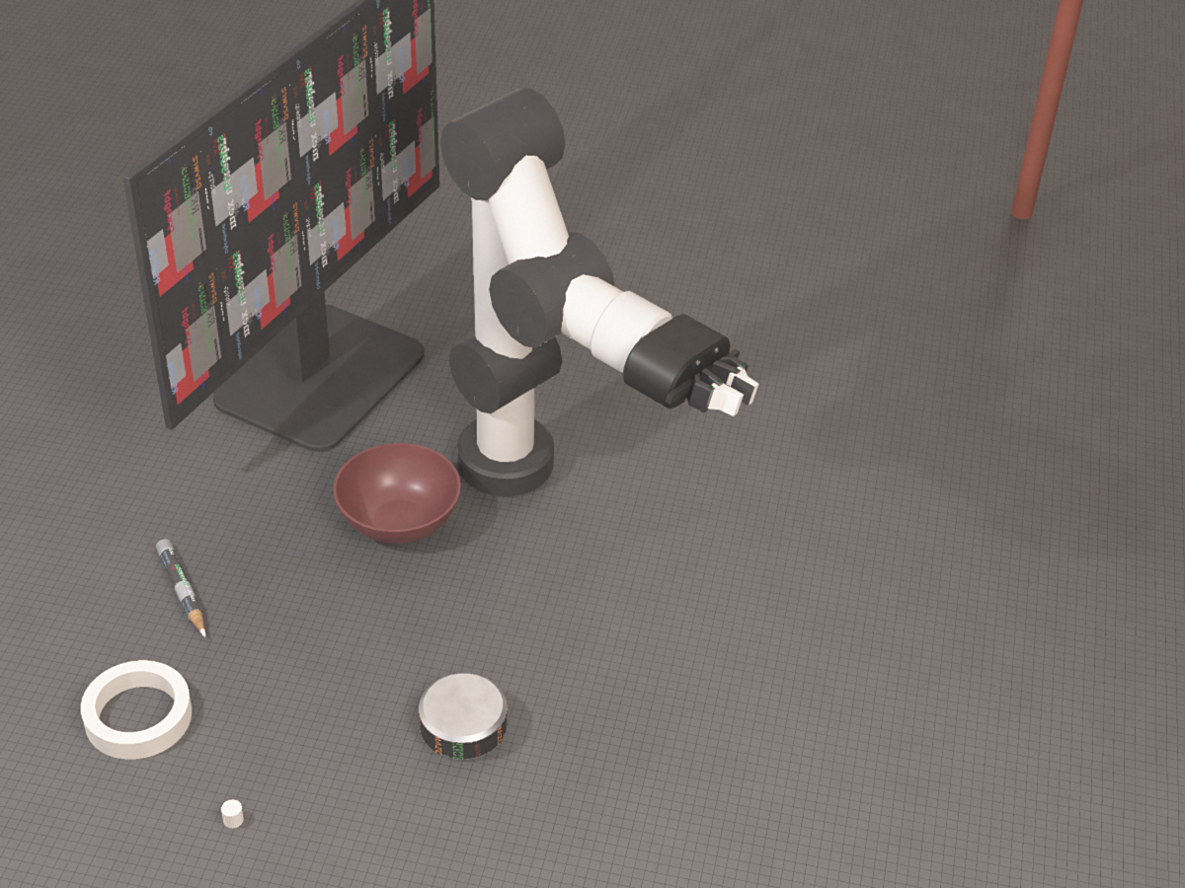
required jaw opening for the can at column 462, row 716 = 0.08 metres
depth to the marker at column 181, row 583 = 1.92 metres
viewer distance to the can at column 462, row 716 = 1.78 metres
